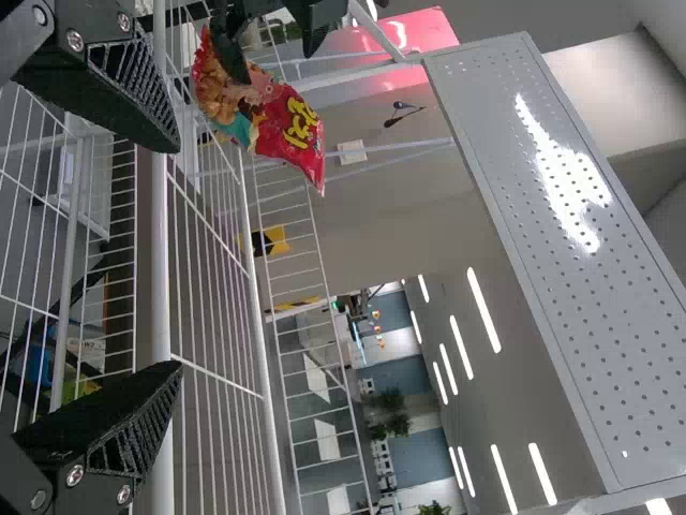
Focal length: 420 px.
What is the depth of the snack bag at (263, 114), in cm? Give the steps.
Real span ≈ 21.1 cm
Opposite edges: (193, 64), (324, 158)
Span in pixels = √((324 - 193)² + (158 - 64)²) = 161 px
Distance from the camera = focal length · real span / span in pixels = 420 · 21.1 / 161 = 55.0 cm
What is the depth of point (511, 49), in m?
0.721
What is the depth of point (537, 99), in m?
0.670
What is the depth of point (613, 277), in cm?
53.5
